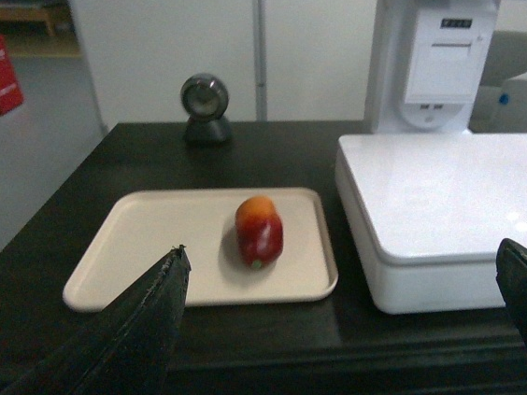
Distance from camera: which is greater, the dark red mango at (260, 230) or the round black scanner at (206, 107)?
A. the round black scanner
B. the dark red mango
A
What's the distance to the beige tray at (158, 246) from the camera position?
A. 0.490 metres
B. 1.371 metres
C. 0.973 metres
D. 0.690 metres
A
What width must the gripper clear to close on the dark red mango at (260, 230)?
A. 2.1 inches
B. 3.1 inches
A
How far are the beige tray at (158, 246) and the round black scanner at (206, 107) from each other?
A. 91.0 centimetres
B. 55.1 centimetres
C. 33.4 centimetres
C
